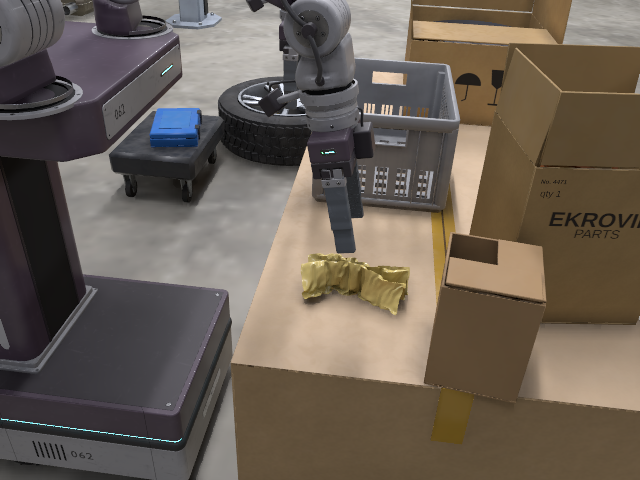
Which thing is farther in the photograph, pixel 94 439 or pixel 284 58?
pixel 94 439

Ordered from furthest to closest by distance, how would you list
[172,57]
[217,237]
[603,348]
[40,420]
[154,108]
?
[154,108] → [217,237] → [40,420] → [172,57] → [603,348]

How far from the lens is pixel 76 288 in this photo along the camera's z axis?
4.353 feet

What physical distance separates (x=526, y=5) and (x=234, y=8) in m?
3.547

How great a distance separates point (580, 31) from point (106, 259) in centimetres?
434.6

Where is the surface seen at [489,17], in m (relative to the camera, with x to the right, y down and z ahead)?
(0.579, -0.760, 2.032)

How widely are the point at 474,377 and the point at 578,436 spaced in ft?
0.675

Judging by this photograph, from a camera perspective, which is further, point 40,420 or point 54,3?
point 40,420

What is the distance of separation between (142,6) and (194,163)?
3.446 meters

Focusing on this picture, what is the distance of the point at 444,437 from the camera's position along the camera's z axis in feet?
3.115

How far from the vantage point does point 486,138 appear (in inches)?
66.64

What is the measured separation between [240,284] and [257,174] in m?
0.753

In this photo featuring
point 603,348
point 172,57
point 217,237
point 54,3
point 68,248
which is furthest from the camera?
point 217,237

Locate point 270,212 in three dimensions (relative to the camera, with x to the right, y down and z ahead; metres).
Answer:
(-0.185, -0.103, 2.227)

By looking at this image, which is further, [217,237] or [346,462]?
[217,237]

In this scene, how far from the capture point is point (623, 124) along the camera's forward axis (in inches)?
32.38

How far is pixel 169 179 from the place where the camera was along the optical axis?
2418 millimetres

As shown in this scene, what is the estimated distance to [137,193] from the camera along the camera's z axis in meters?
2.312

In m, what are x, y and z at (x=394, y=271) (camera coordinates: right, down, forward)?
(0.131, 0.055, 1.044)

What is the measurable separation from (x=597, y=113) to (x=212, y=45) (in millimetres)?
3634

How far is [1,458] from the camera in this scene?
4.134 ft

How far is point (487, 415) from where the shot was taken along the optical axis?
914mm

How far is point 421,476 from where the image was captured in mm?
1012
